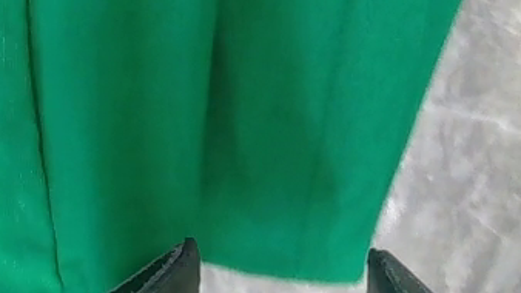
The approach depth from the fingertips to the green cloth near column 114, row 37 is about 3.7 centimetres.
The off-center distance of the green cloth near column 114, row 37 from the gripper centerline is 4.0 centimetres left.
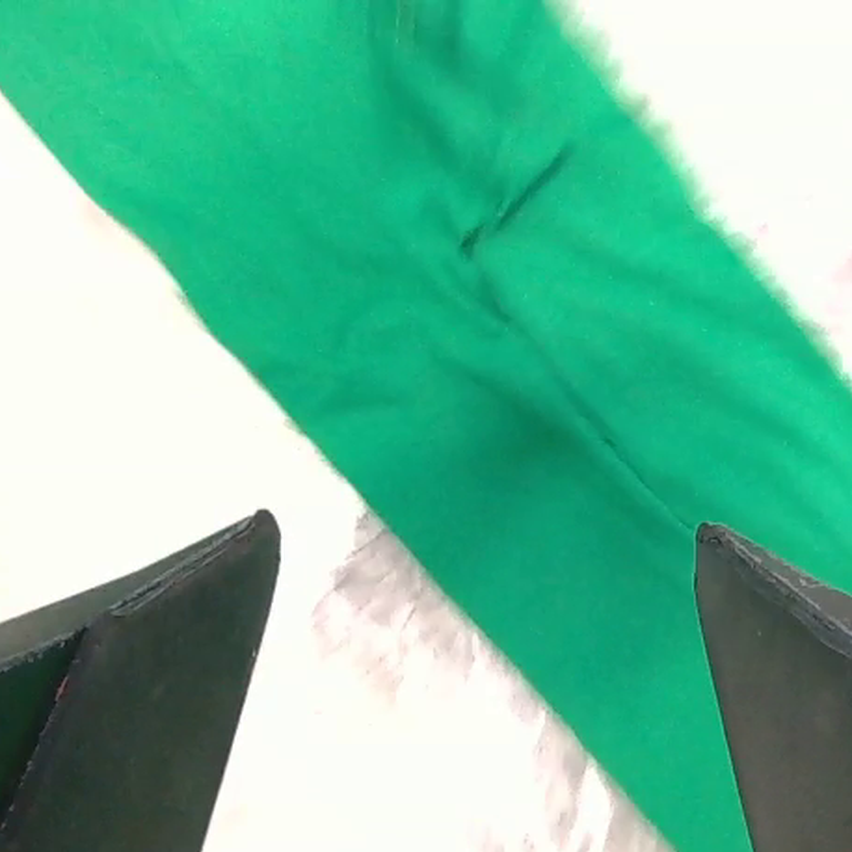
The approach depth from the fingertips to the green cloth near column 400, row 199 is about 21.3 centimetres.
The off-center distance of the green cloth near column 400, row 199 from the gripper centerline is 4.7 centimetres left.
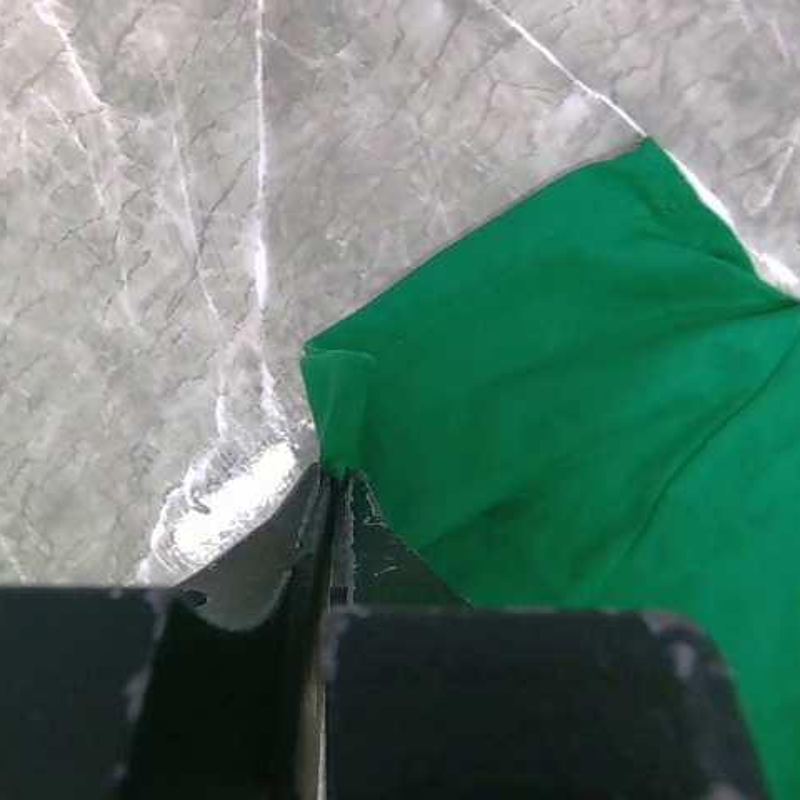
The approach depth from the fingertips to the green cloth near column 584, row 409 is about 4.0 centimetres.
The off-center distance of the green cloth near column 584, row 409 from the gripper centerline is 7.0 centimetres right.
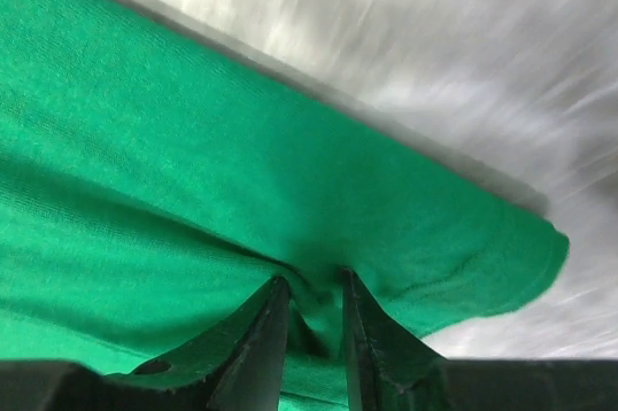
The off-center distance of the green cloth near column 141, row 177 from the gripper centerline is 4.2 centimetres left.
